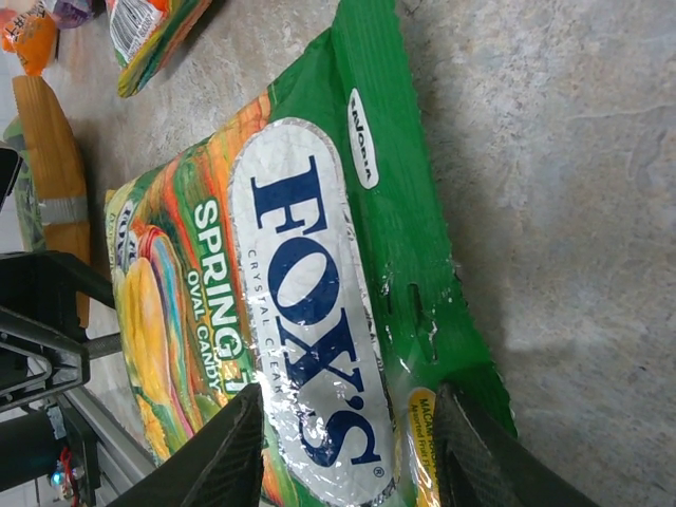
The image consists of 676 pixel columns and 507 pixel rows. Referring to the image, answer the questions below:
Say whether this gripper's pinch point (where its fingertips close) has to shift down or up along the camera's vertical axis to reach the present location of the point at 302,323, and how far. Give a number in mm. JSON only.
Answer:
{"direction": "up", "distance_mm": 18}

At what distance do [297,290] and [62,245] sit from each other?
24.4cm

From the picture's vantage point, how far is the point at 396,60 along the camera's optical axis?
86 millimetres

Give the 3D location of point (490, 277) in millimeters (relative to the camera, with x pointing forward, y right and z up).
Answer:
(88, 32, -5)

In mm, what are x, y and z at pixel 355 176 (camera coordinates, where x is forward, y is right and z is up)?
(94, 3, 17)

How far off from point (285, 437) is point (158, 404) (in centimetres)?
6.5

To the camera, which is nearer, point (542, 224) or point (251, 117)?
point (542, 224)

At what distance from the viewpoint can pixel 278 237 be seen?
10.3cm

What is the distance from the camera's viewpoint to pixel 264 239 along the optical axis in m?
0.105

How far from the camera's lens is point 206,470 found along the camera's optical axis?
0.197 ft

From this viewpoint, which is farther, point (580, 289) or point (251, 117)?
point (251, 117)

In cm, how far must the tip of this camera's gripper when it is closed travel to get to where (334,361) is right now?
1.1

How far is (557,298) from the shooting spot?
79 mm

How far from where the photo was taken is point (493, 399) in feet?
0.272

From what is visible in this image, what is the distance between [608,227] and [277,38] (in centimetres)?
11.2

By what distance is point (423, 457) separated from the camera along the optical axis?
0.296 feet

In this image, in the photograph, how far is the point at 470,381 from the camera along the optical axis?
84mm

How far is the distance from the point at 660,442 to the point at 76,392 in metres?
0.454

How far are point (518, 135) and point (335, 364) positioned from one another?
0.207 feet

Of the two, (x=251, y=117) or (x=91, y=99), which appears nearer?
(x=251, y=117)

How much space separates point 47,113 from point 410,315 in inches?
10.73

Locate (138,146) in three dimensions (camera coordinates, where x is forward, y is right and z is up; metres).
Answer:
(0.226, -0.112, 0.059)

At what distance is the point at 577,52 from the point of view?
0.239 feet

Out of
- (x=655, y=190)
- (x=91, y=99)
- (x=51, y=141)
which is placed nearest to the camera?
(x=655, y=190)

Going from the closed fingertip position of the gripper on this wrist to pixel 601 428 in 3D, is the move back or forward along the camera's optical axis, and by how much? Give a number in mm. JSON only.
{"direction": "back", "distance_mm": 20}

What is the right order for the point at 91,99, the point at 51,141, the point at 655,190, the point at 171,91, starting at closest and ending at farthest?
1. the point at 655,190
2. the point at 171,91
3. the point at 51,141
4. the point at 91,99

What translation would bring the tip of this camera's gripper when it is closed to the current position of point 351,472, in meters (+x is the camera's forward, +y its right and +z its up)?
(0.001, 0.000, -0.016)
